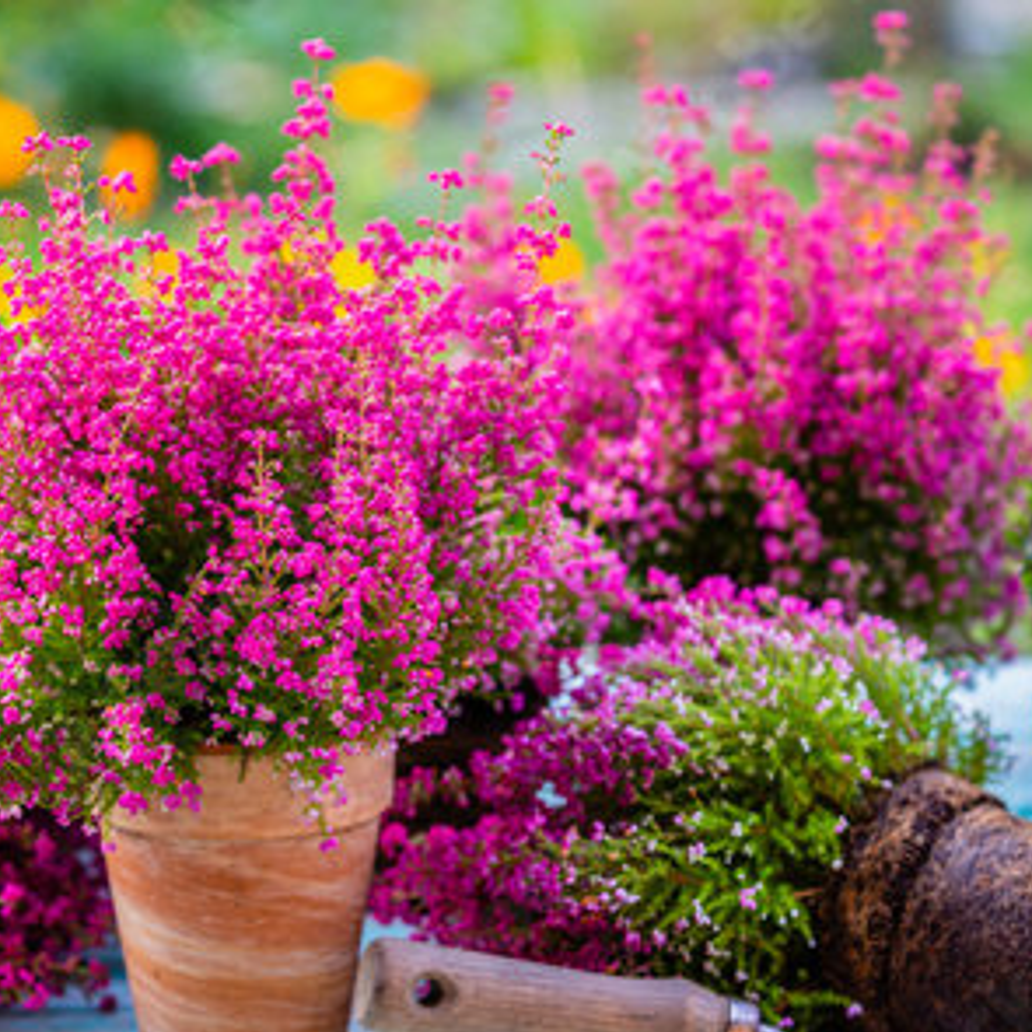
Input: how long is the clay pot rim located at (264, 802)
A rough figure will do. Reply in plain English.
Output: The estimated length of the clay pot rim located at (264, 802) is 101 mm.
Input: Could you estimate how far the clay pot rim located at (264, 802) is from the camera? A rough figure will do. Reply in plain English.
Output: The z-distance from the camera to the clay pot rim located at (264, 802) is 1047 mm.
